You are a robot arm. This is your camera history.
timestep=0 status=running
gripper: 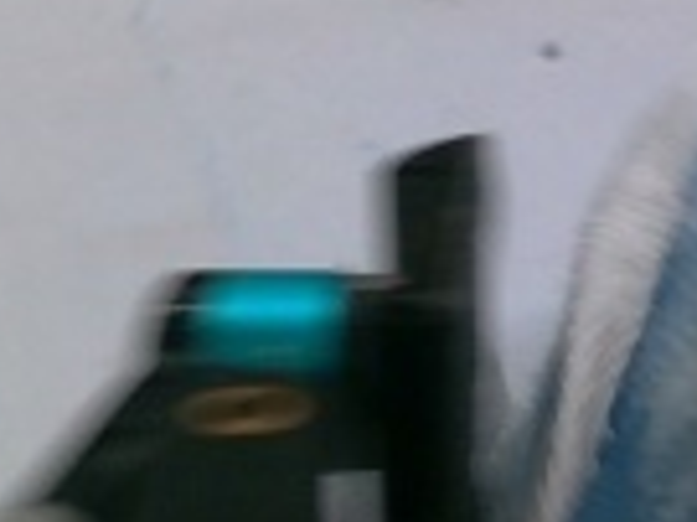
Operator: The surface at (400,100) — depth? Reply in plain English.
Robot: The range from the camera to the surface at (400,100) is 0.260 m.
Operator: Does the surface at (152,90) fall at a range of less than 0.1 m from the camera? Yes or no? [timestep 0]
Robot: no
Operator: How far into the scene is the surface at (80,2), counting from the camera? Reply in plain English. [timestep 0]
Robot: Along the camera's viewing axis, the surface at (80,2) is 0.278 m out.
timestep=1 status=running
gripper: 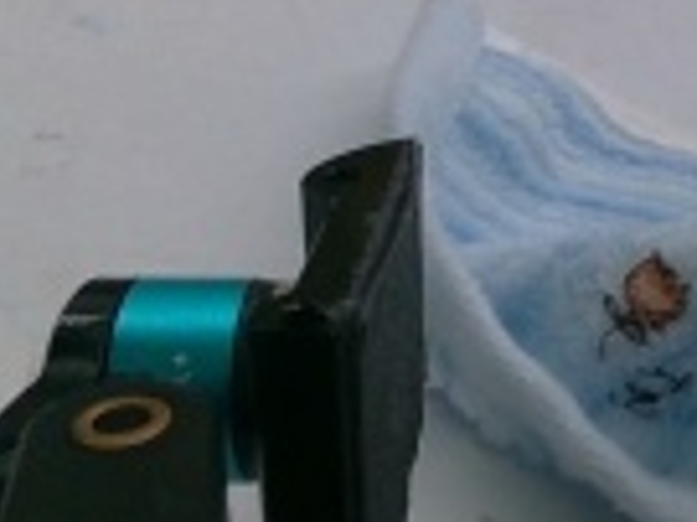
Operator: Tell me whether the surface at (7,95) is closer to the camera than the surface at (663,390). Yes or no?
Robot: no
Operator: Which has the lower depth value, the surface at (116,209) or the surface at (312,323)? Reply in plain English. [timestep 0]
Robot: Comparing how far the surface at (116,209) and the surface at (312,323) are from the camera, the nearer is the surface at (312,323).
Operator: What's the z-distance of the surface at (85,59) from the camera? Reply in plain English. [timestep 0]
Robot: The camera is separated from the surface at (85,59) by 0.264 m.
